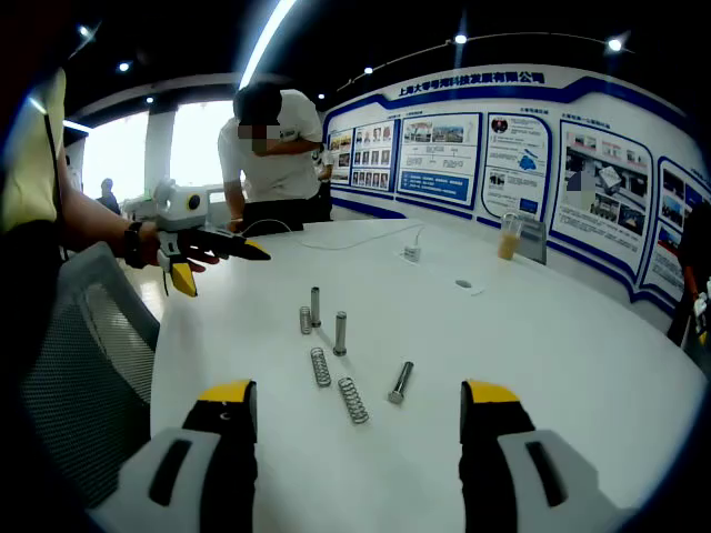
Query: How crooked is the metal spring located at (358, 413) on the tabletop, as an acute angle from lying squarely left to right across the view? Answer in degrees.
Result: Approx. 71 deg
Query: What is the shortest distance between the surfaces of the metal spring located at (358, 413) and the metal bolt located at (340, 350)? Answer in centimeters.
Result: Approx. 4 centimetres
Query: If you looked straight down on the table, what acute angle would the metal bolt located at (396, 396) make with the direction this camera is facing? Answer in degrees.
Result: Approx. 27 deg
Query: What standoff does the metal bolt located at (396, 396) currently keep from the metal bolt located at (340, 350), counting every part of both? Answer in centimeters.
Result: Approx. 7 centimetres
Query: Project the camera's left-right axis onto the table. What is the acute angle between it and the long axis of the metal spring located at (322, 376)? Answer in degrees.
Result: Approx. 73 deg
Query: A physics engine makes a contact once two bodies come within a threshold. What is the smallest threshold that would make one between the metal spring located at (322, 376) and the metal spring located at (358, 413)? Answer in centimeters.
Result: Approx. 1 centimetre
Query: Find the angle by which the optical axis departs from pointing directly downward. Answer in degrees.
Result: Approx. 69 deg
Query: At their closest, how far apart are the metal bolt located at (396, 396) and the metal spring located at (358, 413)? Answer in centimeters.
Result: Approx. 3 centimetres
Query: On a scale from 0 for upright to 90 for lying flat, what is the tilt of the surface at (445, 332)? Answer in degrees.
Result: Approx. 90 deg
